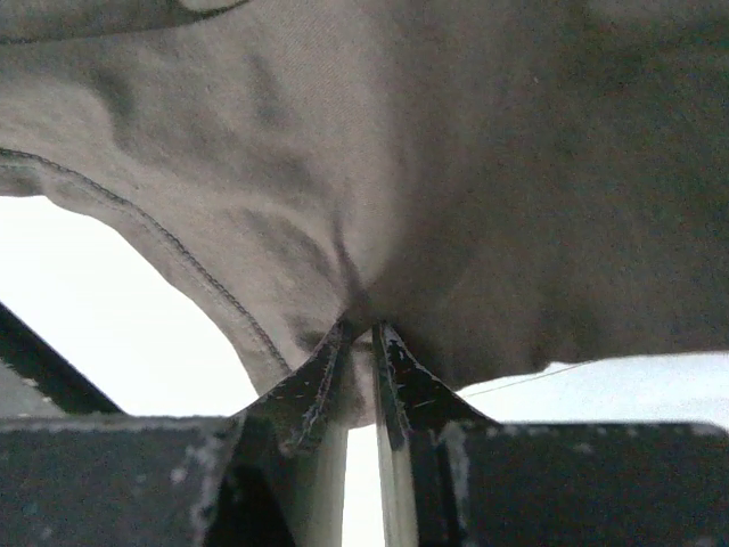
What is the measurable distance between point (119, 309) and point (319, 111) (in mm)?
114

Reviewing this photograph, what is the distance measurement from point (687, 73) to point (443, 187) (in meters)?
0.05

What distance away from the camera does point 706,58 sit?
3.63 inches

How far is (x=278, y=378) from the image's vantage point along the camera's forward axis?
0.566 ft

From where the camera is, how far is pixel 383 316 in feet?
0.47

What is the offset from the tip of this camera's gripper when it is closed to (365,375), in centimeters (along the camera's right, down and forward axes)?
(0.1, 1.5, 0.9)

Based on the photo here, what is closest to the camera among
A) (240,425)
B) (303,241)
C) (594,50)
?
(240,425)

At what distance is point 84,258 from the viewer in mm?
168

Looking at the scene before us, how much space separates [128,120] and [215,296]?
0.06 m

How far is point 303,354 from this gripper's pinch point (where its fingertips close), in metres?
0.03

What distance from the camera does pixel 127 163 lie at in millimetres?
132

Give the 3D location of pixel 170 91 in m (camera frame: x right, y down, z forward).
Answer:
(-0.049, -0.046, 0.122)

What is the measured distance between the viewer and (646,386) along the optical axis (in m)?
0.14

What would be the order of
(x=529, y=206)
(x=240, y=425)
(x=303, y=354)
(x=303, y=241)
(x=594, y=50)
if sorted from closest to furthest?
(x=240, y=425) → (x=594, y=50) → (x=529, y=206) → (x=303, y=241) → (x=303, y=354)

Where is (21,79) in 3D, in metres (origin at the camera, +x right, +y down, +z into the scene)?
(-0.090, -0.051, 0.127)

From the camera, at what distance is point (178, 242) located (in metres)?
0.15

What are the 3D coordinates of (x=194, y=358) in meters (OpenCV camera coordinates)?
(-0.064, 0.032, 0.184)

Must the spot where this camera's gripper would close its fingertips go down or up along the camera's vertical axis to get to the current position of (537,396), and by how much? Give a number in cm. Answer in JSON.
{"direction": "down", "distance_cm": 2.1}

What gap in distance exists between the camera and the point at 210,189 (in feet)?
0.43

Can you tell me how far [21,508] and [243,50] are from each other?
0.11m

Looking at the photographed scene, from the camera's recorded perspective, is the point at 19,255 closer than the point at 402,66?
No

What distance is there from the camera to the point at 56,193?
0.15 meters

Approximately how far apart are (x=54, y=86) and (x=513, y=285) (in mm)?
130

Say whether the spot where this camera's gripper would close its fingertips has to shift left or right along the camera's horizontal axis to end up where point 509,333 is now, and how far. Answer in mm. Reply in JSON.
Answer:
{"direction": "right", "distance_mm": 42}

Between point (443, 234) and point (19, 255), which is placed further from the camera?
point (19, 255)

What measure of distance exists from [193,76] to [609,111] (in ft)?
0.32

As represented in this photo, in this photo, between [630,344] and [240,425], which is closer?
[240,425]
